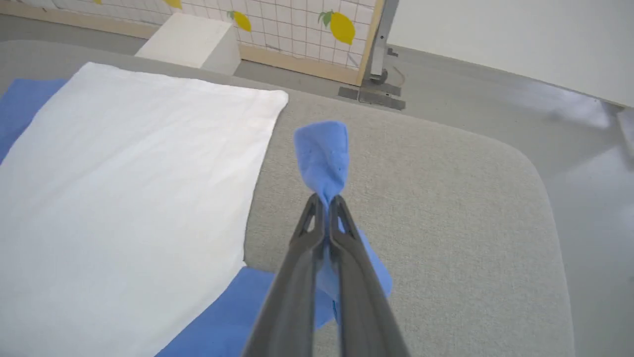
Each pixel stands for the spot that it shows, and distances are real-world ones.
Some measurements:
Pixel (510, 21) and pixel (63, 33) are 175 cm apart.
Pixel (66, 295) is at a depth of 24 cm.
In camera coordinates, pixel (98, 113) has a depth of 34 cm.
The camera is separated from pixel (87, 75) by 38 cm.
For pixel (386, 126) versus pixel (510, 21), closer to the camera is pixel (386, 126).
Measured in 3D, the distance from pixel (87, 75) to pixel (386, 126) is 49 cm.
